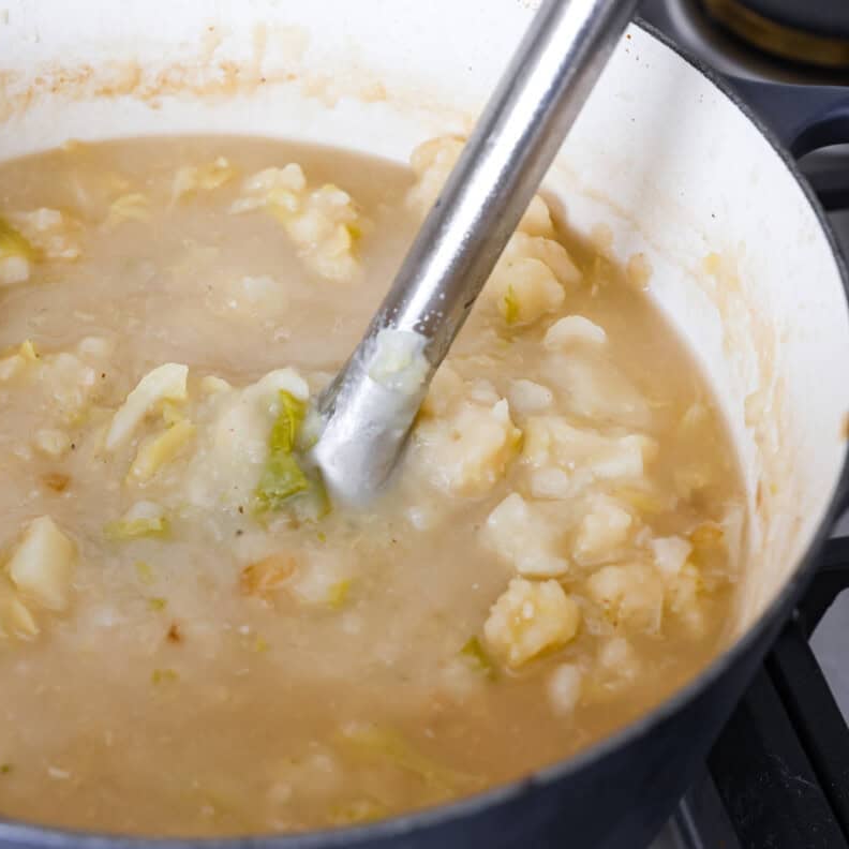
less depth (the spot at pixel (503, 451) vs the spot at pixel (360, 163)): spot at pixel (503, 451)
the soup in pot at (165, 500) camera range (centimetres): 49.6
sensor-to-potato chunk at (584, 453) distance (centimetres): 50.6
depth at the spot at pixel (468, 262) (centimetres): 47.6
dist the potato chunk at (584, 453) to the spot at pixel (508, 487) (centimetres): 1.9
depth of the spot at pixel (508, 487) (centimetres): 50.3
